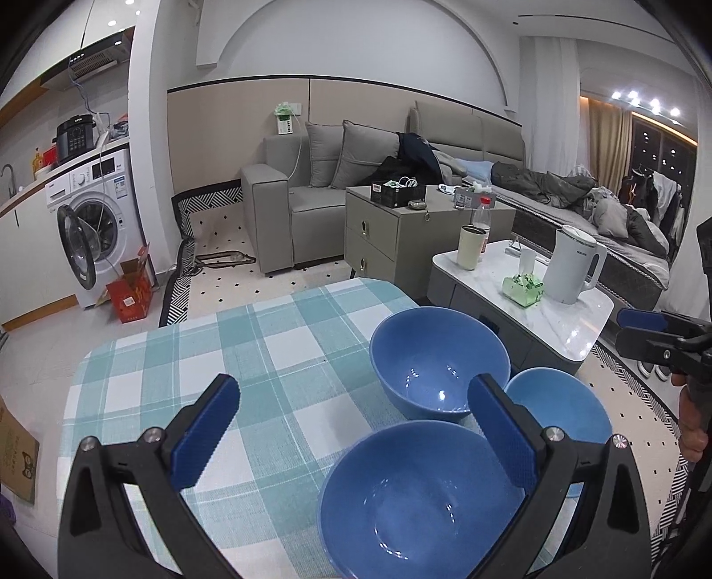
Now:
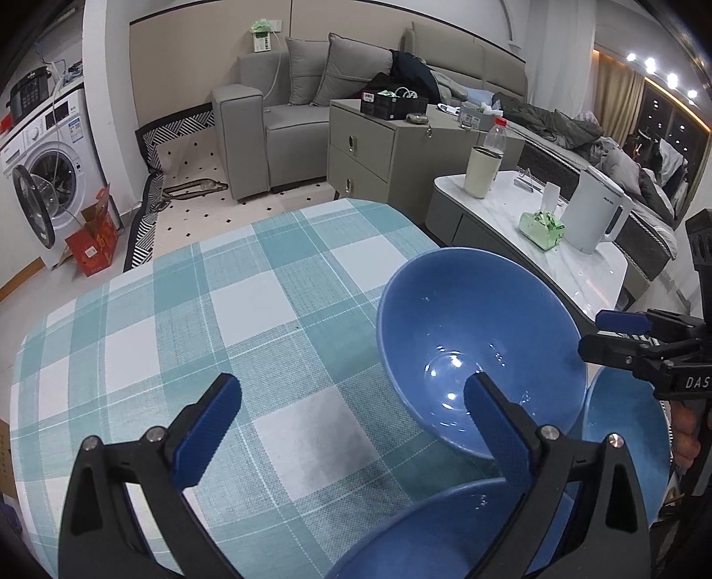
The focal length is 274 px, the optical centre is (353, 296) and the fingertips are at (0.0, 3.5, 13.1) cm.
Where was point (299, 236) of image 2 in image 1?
[324, 304]
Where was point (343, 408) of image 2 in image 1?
[352, 405]
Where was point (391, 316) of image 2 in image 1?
[379, 344]
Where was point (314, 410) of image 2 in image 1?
[333, 406]
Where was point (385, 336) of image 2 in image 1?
[376, 359]
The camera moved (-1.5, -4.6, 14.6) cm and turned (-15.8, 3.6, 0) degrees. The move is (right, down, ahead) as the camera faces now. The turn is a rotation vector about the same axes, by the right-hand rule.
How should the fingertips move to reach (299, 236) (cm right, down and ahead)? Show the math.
In image 1: (324, 304)
Lens distortion: small
With the camera's turn undone = (324, 304) rotated by (15.8, -3.6, 0) degrees = (305, 227)
Disparity in y = 227 − 236 = -9 px, too small to triangulate
Depth by eye ≈ 34.3 cm
Right of the camera ≈ -7.0 cm
Down from the camera ≈ -7.7 cm
From the fingertips = (right, down, depth) − fingertips = (-7.0, -7.7, 34.3) − (0.0, 3.5, 13.1) = (-7.0, -11.2, 21.2) cm
Between the fingers? no
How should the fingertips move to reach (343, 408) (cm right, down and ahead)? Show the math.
In image 1: (352, 405)
Lens distortion: small
With the camera's turn undone = (352, 405) rotated by (15.8, -3.6, 0) degrees = (335, 324)
Disparity in y = 324 − 408 = -84 px
Pixels from centre = 324 − 296 = 28 px
Depth = (focal length × move down − pixels from centre × move ahead) ÷ disparity = (274 × (-4.6) − 28 × 14.6) ÷ (-84) = (-1260.4 − 408.8) ÷ (-84) = -1669.2 ÷ (-84) = 19.9 cm
Right of the camera ≈ -0.8 cm
Down from the camera ≈ 8.7 cm
From the fingertips = (right, down, depth) − fingertips = (-0.8, 8.7, 19.9) − (0.0, 3.5, 13.1) = (-0.8, 5.2, 6.8) cm
Between the fingers? no
